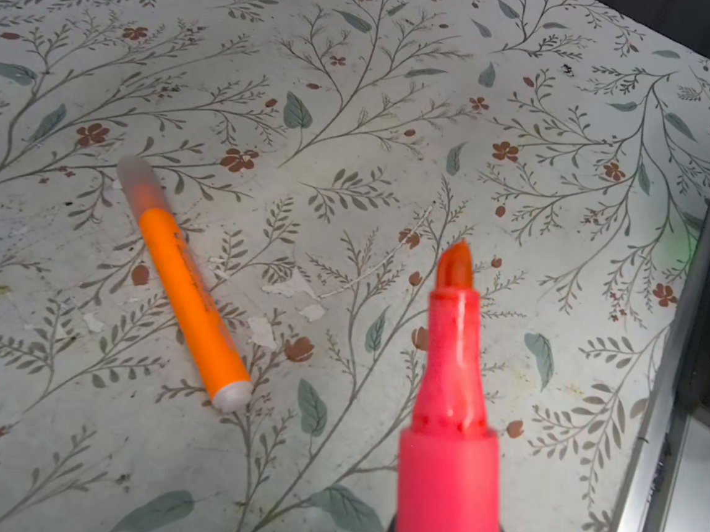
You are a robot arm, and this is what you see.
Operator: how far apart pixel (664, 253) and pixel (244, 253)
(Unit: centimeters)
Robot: 24.1 centimetres.
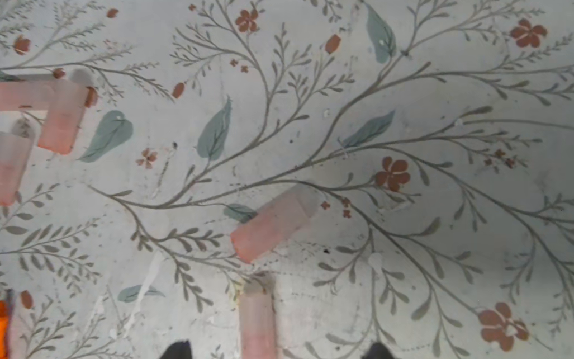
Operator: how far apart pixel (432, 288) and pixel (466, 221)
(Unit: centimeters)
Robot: 3.2 centimetres.
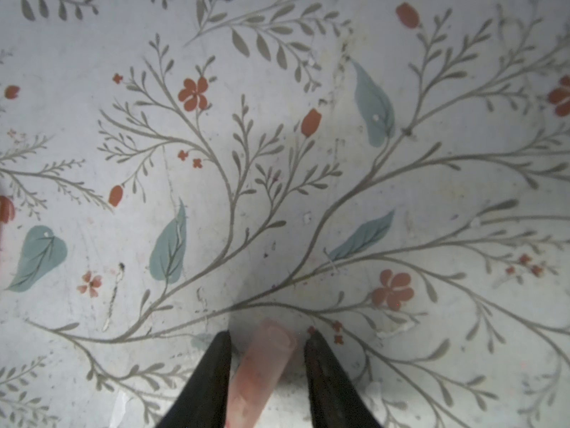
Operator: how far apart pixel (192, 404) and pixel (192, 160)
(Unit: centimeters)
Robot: 7.5 centimetres.
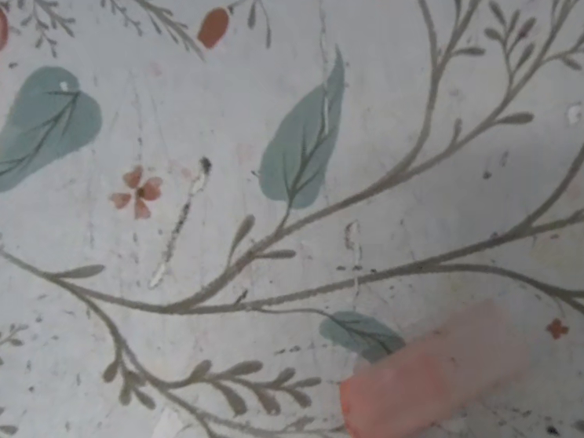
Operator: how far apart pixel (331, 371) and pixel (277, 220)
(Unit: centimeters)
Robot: 3.3 centimetres.
